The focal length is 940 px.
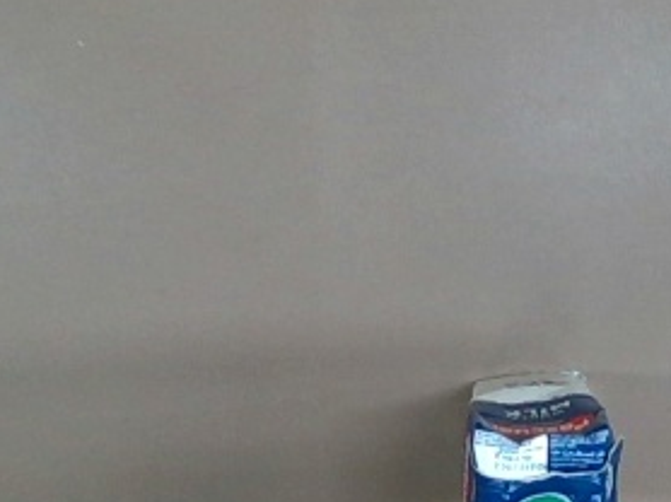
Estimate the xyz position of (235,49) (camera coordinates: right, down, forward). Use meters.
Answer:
(-0.062, -0.131, 0.638)

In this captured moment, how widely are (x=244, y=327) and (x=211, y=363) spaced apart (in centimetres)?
3.5

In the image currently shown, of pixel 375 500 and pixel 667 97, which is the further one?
pixel 375 500

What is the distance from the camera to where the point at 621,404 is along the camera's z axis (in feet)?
1.964

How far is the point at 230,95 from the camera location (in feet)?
2.102

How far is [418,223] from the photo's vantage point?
62.0 cm

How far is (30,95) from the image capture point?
2.193 feet

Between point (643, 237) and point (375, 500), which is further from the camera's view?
point (375, 500)

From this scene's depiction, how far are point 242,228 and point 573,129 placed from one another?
0.228 m

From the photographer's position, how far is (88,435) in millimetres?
675

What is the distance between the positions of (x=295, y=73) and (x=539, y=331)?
0.764ft

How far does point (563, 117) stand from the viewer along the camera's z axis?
0.596 meters

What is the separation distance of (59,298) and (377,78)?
0.263 metres

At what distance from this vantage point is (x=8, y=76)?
67.1 centimetres

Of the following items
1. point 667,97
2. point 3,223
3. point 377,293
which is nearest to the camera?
point 667,97

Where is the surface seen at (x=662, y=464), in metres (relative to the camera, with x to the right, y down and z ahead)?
(0.218, 0.143, 0.595)

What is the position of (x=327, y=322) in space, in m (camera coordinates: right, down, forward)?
(-0.004, 0.048, 0.636)

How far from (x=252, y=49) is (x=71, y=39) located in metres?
0.121

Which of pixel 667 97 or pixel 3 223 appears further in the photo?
pixel 3 223

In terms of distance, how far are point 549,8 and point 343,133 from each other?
6.13 inches

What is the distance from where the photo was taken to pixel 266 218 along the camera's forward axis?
0.641 meters

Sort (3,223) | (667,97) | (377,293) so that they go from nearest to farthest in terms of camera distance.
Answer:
(667,97) → (377,293) → (3,223)

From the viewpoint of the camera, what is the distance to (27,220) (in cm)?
67.4
